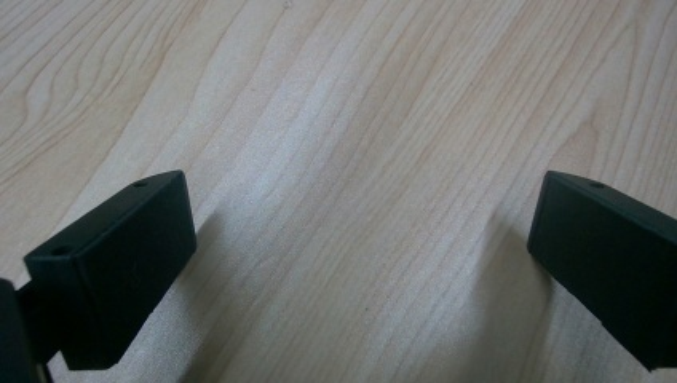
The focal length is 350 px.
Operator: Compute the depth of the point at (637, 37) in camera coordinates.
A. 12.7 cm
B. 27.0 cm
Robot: A
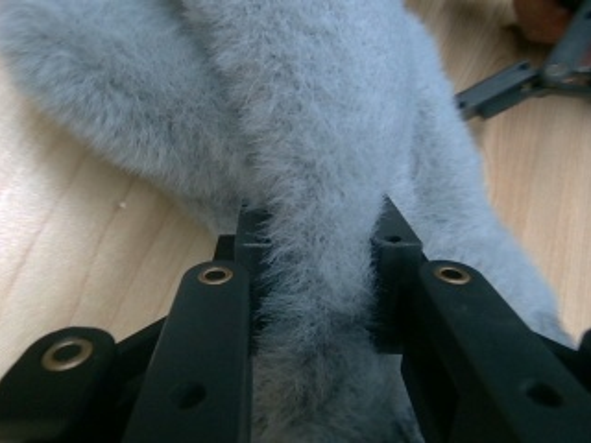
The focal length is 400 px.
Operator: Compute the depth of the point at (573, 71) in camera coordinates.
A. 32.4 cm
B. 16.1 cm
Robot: B
